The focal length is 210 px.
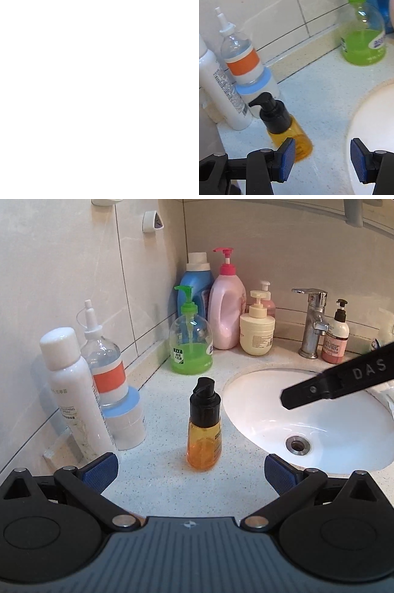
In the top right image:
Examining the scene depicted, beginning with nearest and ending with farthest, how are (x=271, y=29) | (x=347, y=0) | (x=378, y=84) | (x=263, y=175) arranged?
(x=263, y=175), (x=378, y=84), (x=271, y=29), (x=347, y=0)

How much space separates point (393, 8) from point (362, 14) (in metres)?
0.062

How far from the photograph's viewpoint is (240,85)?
0.331m

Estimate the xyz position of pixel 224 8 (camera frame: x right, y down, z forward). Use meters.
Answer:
(-0.119, -0.141, 0.305)

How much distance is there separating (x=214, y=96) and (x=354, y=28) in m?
0.248

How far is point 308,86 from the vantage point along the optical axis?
38.0 cm

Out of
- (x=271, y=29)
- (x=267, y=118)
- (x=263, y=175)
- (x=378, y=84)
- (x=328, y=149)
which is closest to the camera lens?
(x=263, y=175)

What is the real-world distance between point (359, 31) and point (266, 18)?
0.161 meters

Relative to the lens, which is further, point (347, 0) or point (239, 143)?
point (347, 0)

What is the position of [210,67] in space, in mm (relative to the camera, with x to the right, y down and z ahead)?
(-120, -40, 273)

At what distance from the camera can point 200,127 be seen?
0.389m

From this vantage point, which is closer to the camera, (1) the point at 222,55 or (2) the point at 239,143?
(1) the point at 222,55

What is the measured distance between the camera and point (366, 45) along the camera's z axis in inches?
13.27

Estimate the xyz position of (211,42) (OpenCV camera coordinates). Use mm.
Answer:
(-143, -89, 324)

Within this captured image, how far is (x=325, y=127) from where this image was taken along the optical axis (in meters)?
0.306

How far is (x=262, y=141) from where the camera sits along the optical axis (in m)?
0.325

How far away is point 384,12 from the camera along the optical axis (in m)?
0.383

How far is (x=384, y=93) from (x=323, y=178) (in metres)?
0.180

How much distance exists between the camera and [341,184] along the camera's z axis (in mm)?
238

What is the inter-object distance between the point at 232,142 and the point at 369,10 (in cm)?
31.9

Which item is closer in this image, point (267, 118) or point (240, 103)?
point (267, 118)

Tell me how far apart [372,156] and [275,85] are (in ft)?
0.852

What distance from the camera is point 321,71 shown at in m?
0.396
